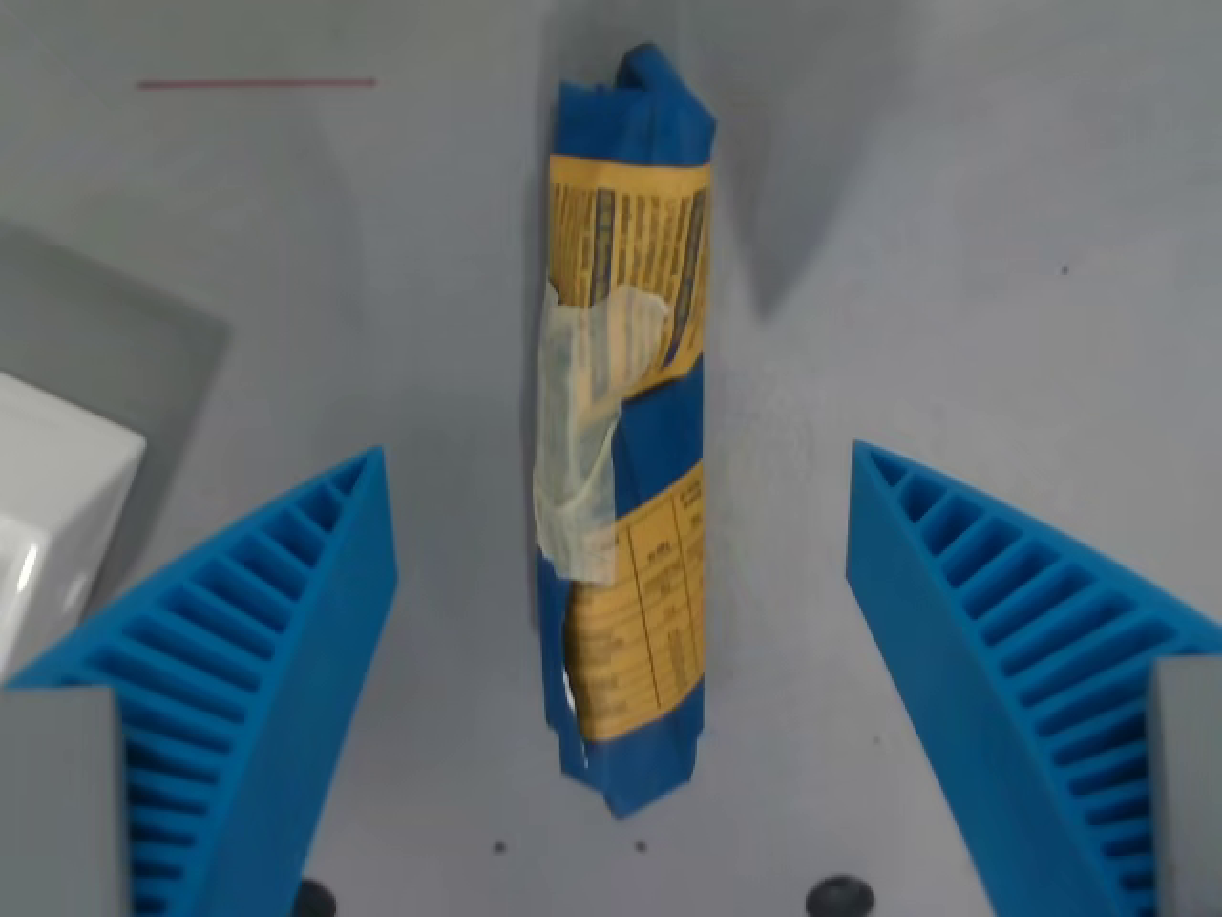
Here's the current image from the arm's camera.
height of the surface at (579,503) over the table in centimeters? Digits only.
3.6
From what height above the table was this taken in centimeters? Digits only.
23.5
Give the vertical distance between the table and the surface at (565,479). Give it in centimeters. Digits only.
3.5
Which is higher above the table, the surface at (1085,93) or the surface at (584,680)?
surface at (584,680)
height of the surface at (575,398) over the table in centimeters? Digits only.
3.4
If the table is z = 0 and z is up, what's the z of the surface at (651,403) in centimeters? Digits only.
2.2
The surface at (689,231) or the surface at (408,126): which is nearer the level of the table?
surface at (408,126)
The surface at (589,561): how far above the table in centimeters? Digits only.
3.6
